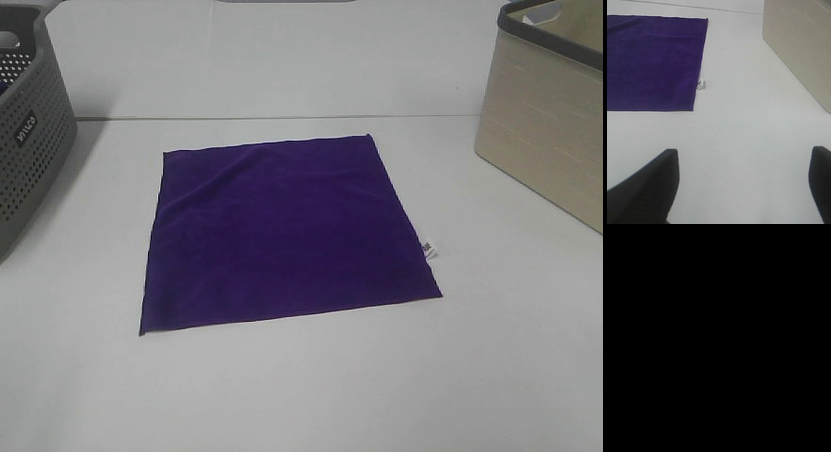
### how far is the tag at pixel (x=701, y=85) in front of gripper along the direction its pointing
14.4 inches ahead.

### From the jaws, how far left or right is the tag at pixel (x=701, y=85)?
That's 3.1 inches left.

